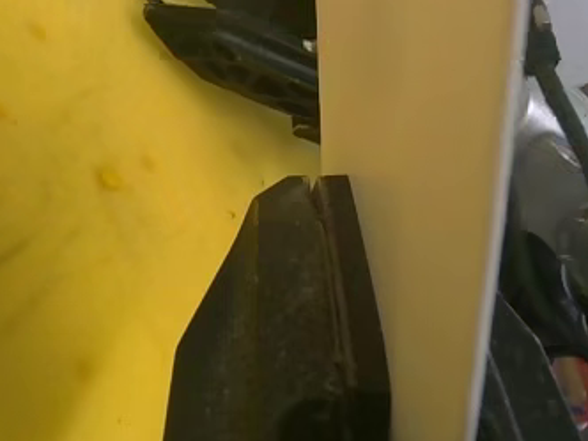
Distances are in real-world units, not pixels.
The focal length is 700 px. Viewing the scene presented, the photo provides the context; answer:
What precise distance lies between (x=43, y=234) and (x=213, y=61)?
98 mm

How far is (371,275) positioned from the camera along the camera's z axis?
2.69 inches

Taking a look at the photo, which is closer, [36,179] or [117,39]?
[36,179]

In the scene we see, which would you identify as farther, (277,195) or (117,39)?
(117,39)

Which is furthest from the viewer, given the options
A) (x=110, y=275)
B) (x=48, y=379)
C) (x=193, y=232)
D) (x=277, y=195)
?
(x=193, y=232)

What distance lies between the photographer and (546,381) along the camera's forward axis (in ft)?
0.21

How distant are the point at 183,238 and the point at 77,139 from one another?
0.141ft

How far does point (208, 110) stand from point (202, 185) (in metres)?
0.03

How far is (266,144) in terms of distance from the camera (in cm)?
26.5

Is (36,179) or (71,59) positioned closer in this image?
(36,179)

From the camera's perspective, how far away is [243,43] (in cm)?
22.5

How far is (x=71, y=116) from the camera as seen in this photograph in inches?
7.11

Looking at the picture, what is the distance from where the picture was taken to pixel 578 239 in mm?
270

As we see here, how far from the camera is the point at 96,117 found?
0.621ft

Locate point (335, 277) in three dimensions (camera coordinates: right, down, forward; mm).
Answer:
(4, 5, 68)

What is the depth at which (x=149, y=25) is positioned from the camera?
0.23 m

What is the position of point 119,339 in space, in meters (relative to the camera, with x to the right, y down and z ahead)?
(-0.041, 0.028, 0.166)

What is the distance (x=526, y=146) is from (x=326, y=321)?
217 millimetres

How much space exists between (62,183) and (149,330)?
0.139ft

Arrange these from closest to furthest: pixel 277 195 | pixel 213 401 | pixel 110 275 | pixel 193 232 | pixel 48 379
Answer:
pixel 213 401
pixel 277 195
pixel 48 379
pixel 110 275
pixel 193 232

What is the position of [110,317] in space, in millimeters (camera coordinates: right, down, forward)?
(-43, 23, 167)

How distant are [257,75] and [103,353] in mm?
112

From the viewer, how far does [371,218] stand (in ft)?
0.23
